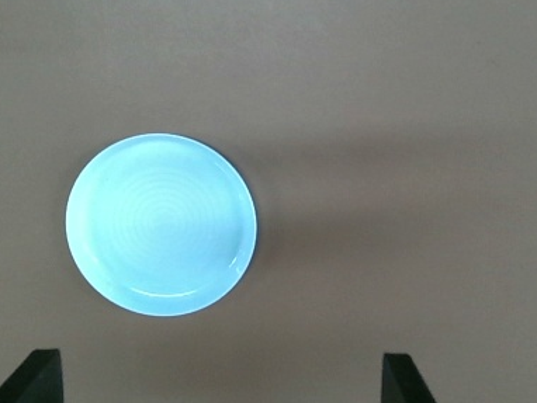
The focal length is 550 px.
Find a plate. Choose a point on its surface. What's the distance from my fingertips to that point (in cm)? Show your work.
Where the fingertips would meet: at (227, 367), depth ≈ 16.4 cm
Plate: at (162, 215), depth ≈ 54.1 cm
Forward = object depth − fingertip depth = 54.1 − 16.4 = 37.7 cm
Right of the fingertips ≈ -9.0 cm
Down from the fingertips ≈ -1.4 cm
Straight-line distance = √(forward² + right² + down²) = √(37.7² + (-9.0)² + (-1.4)²) = 38.8 cm
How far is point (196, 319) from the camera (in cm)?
56.2
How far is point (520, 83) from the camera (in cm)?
51.9
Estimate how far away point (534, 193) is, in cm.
53.8
